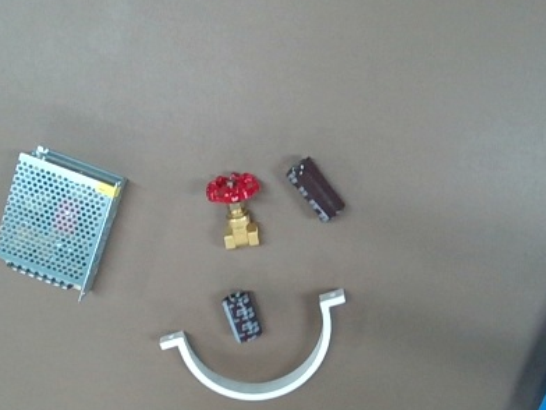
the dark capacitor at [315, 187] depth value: 533 mm.
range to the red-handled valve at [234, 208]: 532 mm.
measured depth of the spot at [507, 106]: 547 mm.
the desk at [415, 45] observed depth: 538 mm.
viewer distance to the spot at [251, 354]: 578 mm.
